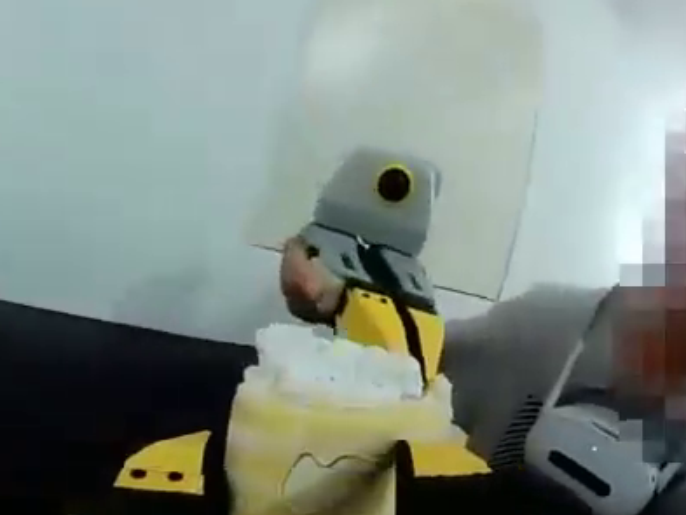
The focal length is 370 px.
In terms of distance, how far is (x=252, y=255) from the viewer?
487mm

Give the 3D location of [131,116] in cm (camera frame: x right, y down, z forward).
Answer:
(-24.9, -17.5, 37.0)

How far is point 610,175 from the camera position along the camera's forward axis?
100.3cm

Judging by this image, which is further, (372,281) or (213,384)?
(213,384)

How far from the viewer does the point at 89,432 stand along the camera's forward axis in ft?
0.69

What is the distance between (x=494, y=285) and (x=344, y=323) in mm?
692

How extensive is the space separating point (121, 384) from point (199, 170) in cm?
27.1

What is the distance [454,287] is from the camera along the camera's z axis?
0.70 meters

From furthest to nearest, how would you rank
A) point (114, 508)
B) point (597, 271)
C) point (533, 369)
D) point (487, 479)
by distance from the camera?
point (597, 271) → point (533, 369) → point (487, 479) → point (114, 508)

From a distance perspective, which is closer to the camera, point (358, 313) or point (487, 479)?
point (487, 479)

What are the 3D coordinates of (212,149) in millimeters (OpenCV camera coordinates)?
(-161, -138, 429)

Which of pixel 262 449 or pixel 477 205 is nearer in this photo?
pixel 262 449

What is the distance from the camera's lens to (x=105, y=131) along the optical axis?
35.9 cm

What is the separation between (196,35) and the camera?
0.38 metres

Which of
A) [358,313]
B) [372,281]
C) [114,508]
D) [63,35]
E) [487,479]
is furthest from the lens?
[63,35]

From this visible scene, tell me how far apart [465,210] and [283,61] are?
41.2cm

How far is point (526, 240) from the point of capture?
79.0 centimetres

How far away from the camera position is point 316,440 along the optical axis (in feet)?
0.31

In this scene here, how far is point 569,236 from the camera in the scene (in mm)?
905

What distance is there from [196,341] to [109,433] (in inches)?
9.69

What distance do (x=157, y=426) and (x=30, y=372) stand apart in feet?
0.46

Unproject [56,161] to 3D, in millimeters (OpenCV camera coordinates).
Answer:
(-339, -122, 336)

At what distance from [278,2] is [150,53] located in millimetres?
188
